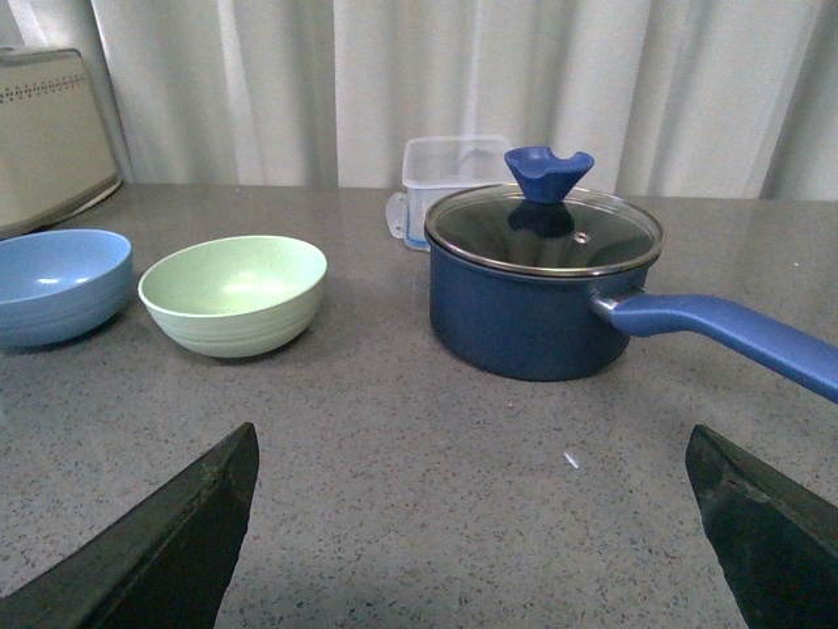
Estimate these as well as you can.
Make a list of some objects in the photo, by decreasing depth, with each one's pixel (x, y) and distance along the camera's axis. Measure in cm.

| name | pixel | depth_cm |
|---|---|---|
| clear plastic container | [432, 168] | 71.5 |
| white curtain | [723, 98] | 66.1 |
| beige toaster | [56, 159] | 61.8 |
| blue bowl | [56, 286] | 45.2 |
| light green bowl | [244, 295] | 44.3 |
| blue pot with lid | [541, 277] | 31.3 |

